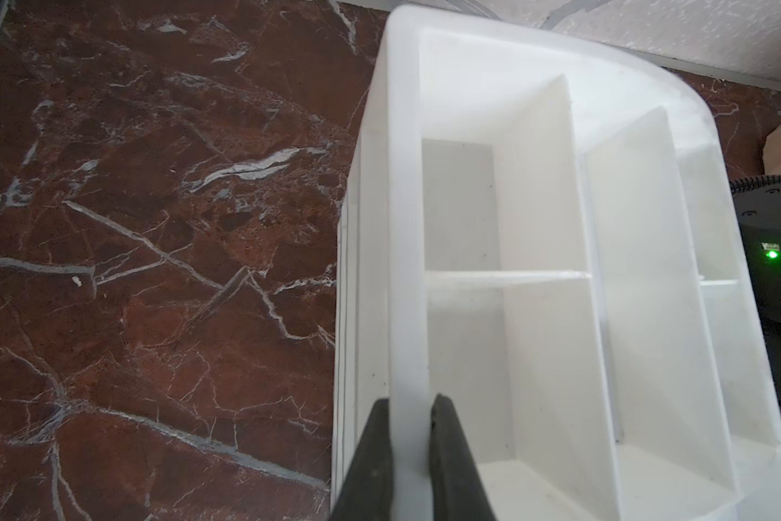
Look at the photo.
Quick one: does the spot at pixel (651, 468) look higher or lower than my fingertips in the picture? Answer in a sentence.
In the picture, the spot at pixel (651, 468) appears lower than the fingertips.
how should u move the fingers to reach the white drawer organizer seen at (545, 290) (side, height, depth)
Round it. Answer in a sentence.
Head 2 in right, 0 in up and 2 in forward.
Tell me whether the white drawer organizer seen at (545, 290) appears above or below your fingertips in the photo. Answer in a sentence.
The white drawer organizer seen at (545, 290) appears above the fingertips in the photo.
